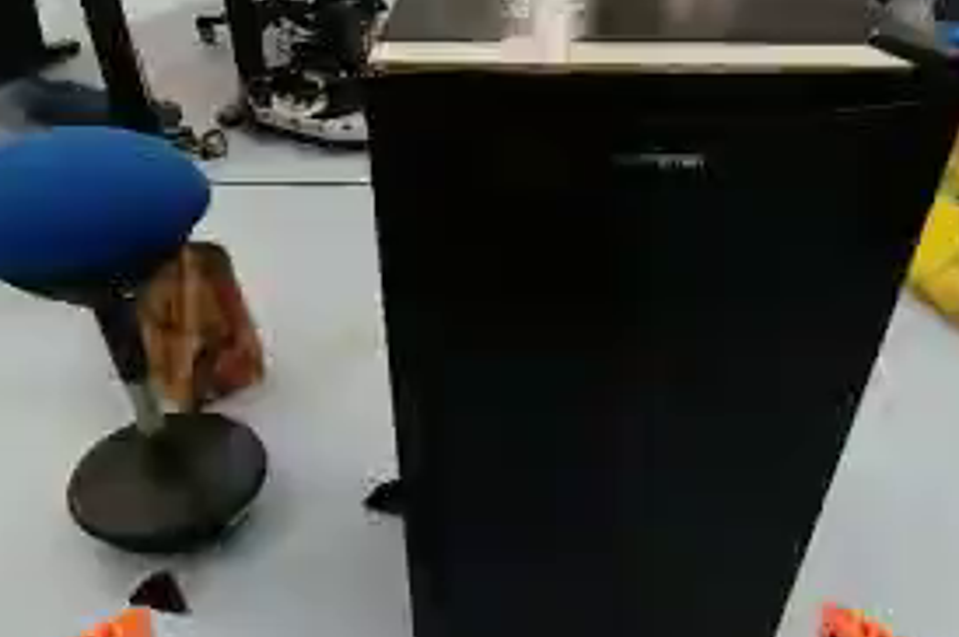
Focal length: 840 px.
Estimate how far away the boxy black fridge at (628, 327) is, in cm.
74.3
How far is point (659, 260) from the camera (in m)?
0.702
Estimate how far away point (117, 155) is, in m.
1.001
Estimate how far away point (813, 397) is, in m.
0.785
